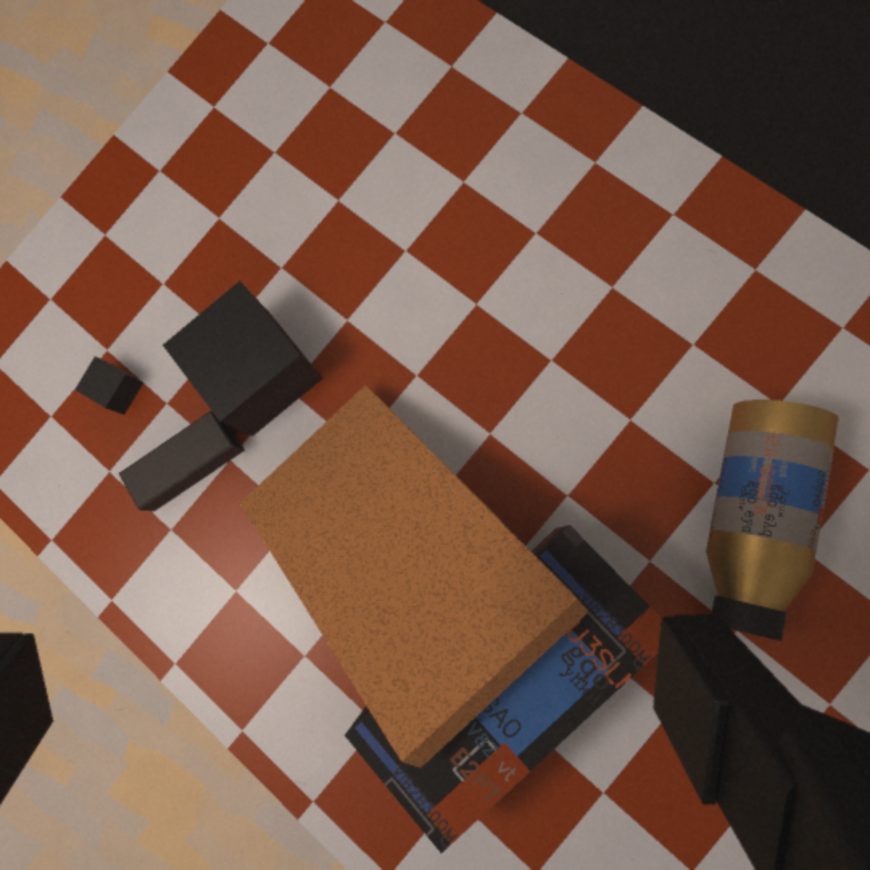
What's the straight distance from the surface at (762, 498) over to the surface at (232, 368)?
~25.3 centimetres

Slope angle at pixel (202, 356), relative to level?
~0°

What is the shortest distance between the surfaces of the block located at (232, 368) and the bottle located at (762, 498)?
~20.8 centimetres

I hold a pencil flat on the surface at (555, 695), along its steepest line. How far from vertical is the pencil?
~90°

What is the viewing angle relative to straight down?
~9°

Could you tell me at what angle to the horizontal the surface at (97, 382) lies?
~0°

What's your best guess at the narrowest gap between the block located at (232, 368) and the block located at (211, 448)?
~0.6 centimetres

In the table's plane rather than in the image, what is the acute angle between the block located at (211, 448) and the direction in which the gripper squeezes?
~31°

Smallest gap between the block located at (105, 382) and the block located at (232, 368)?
~3.5 centimetres

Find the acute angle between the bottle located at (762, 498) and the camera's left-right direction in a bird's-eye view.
~77°

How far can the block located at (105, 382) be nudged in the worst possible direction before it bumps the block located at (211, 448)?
~3.5 centimetres

